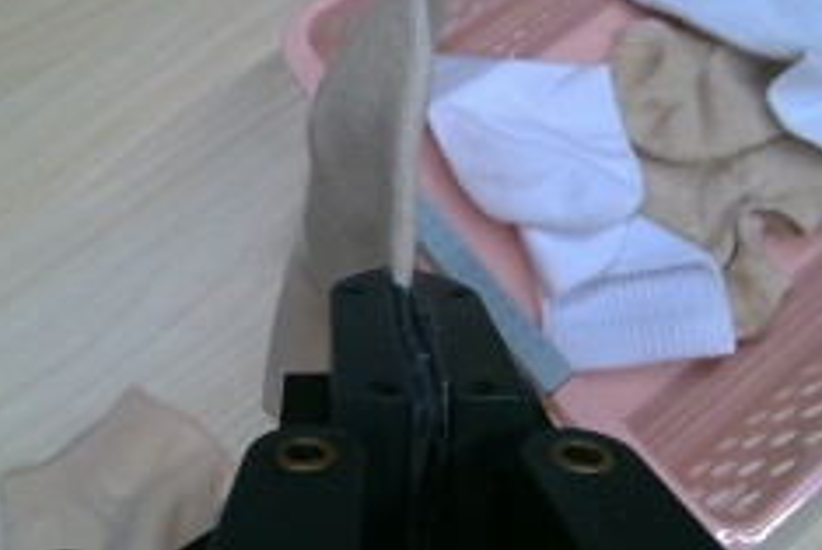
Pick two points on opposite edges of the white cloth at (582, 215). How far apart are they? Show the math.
Real size ≈ 14.0 cm
Opposite edges: (497, 61), (662, 358)
Size in pixels = √((662 − 497)² + (358 − 61)²) = 340 px
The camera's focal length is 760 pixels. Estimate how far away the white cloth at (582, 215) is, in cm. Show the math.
Depth = focal length × real size ÷ size in pixels = 760 × 14.0 ÷ 340 = 31.3 cm
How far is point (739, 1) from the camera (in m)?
0.329
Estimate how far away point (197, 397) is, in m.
0.297
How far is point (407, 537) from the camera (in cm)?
8.5
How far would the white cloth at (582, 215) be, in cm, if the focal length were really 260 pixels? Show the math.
Depth = focal length × real size ÷ size in pixels = 260 × 14.0 ÷ 340 = 10.7 cm
